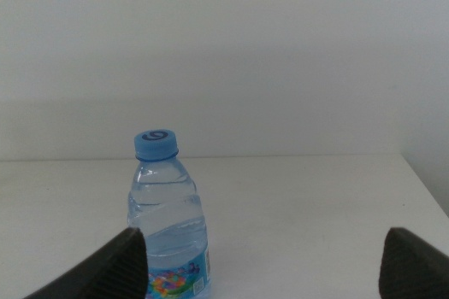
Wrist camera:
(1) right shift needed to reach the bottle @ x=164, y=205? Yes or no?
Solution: No.
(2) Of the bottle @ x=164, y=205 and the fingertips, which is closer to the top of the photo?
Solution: The bottle @ x=164, y=205 is nearer the top of the photo than the fingertips.
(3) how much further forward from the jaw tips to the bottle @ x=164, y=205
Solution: The bottle @ x=164, y=205: 6.8 inches.
